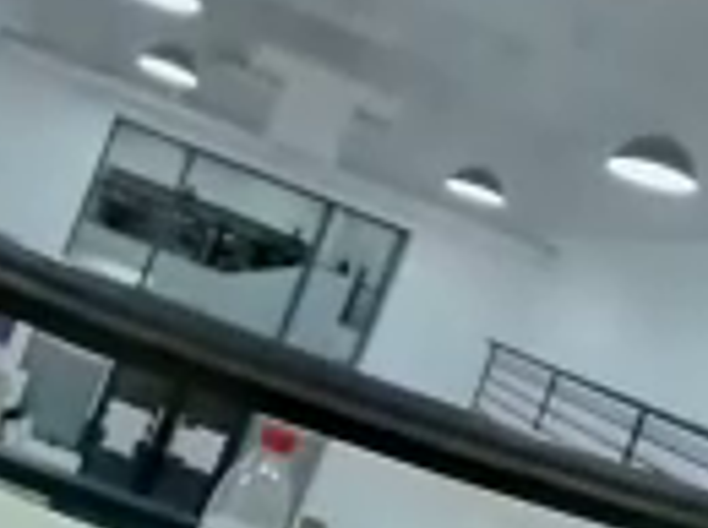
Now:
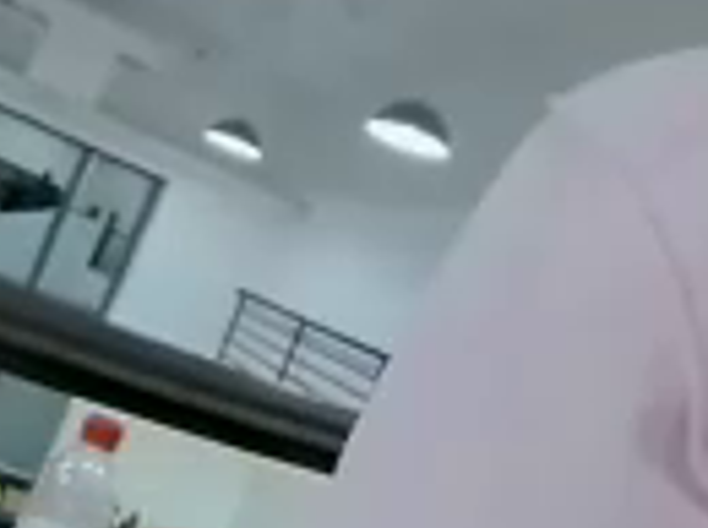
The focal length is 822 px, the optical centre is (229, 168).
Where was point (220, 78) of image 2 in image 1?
[457, 127]
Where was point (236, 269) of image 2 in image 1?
[487, 320]
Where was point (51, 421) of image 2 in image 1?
[302, 476]
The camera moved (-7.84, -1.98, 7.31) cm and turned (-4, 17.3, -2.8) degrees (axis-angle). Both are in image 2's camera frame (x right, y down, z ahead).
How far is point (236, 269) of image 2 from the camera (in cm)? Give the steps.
In image 1: (487, 320)
Lens distortion: too large to triangulate
Depth by eye ≈ 706.9 cm
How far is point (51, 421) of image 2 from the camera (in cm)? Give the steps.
In image 1: (302, 476)
Lens distortion: too large to triangulate
Depth by eye ≈ 832.3 cm
